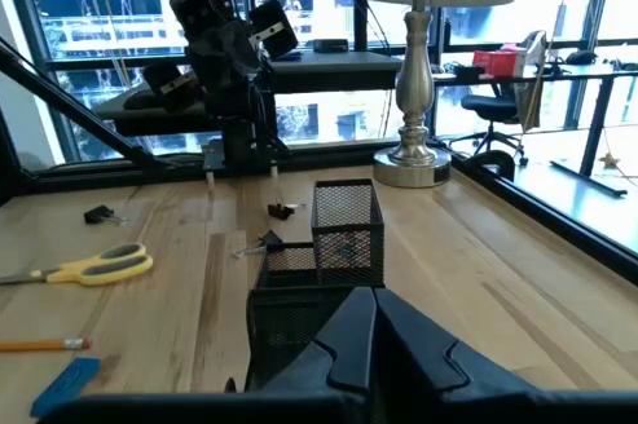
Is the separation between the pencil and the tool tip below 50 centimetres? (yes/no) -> Yes.
